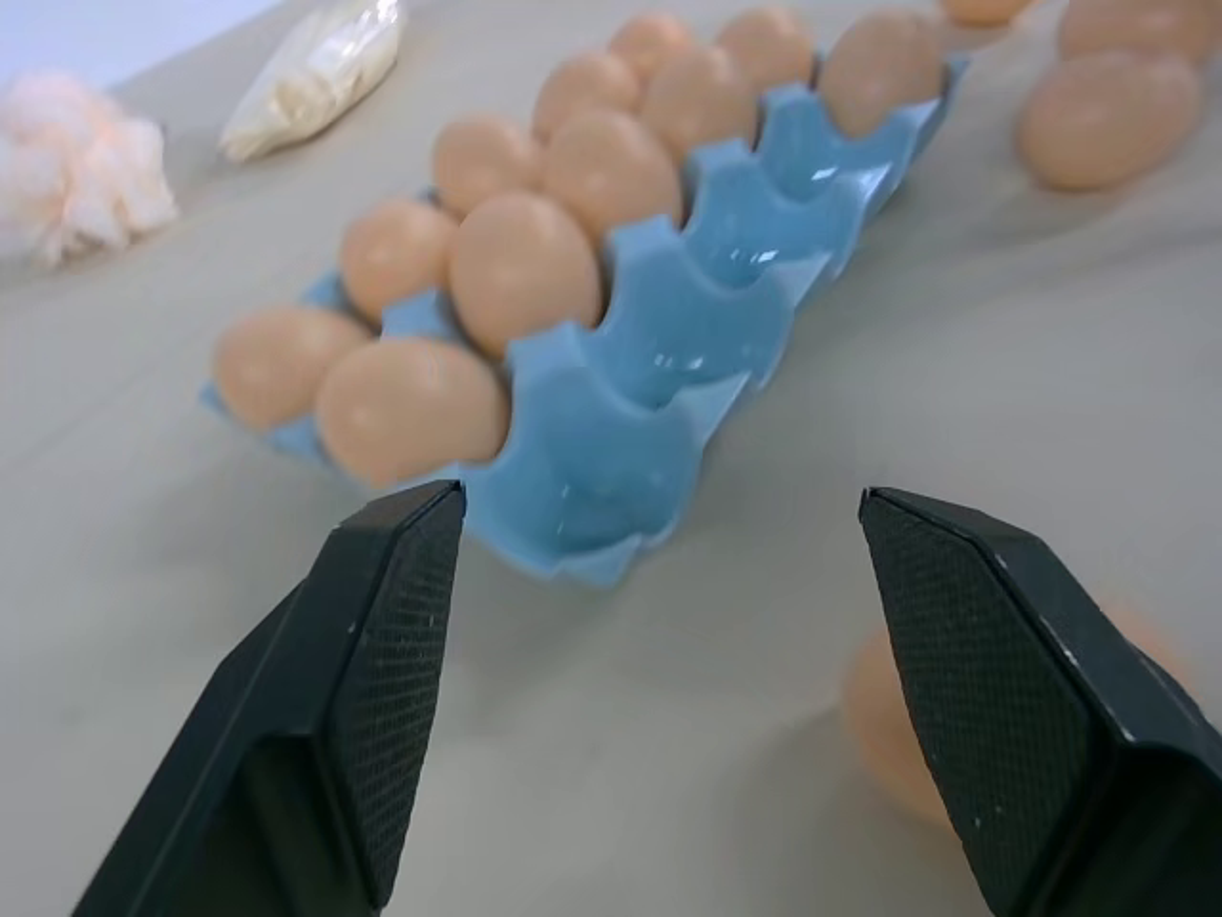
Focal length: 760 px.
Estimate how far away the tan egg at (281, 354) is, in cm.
20.8
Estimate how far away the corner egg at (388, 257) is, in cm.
22.3
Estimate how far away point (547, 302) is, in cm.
19.5
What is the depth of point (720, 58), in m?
0.24
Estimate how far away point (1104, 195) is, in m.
0.23
